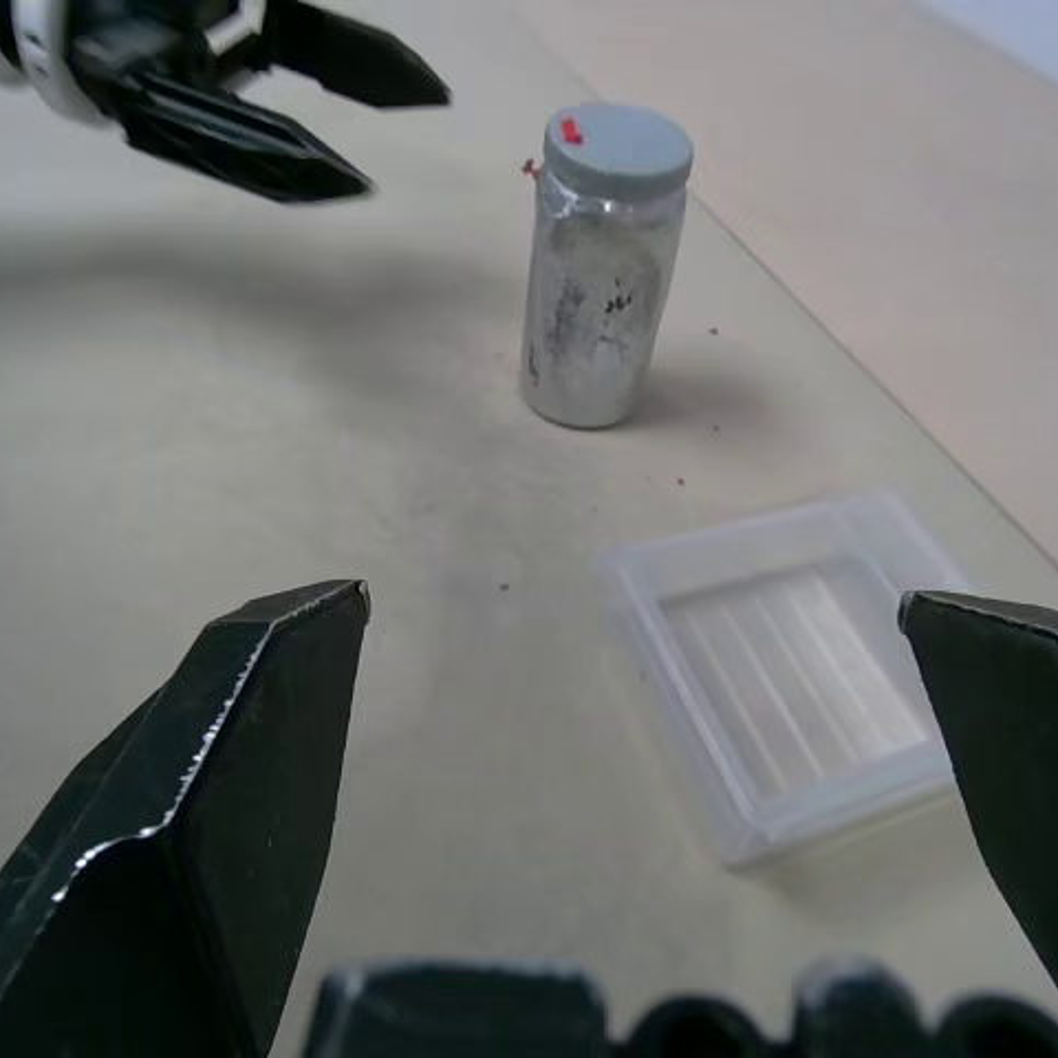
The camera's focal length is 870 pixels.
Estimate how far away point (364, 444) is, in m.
0.33
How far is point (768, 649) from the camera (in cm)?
28.6
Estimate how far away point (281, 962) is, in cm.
7.3
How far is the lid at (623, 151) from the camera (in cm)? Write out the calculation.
True size ≈ 4.9 cm
Edge pixels: (545, 143), (694, 160)
Size in pixels = √((694 - 545)² + (160 - 143)²) = 150 px
Distance = focal length · true size / size in pixels = 870 · 4.9 / 150 = 28.4 cm
